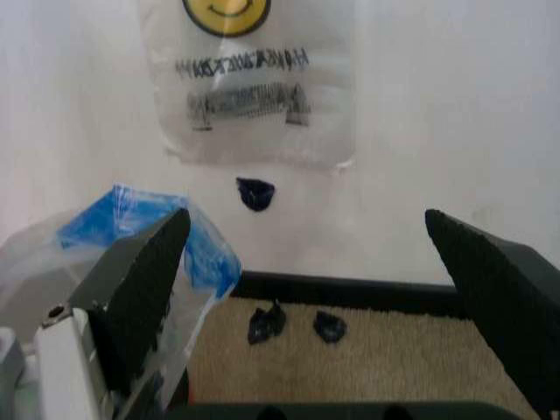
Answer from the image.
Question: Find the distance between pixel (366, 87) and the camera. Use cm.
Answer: Depth: 37 centimeters.

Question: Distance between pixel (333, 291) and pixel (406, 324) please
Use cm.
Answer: Just about 13 centimeters.

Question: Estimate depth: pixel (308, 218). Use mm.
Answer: It's 476 millimeters away.

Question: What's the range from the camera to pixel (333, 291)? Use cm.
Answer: Somewhere near 52 centimeters.

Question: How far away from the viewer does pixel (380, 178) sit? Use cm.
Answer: Pixel (380, 178) sits about 42 centimeters away.

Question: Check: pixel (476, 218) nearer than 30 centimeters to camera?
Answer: No.

